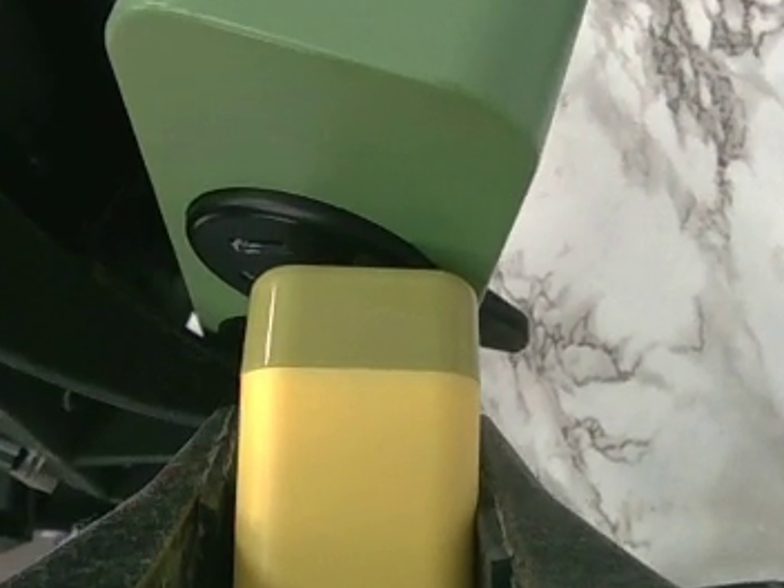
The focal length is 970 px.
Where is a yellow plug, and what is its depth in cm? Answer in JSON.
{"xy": [355, 468], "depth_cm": 11.3}
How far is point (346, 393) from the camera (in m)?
0.12
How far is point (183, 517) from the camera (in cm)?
9.9
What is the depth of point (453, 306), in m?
0.12
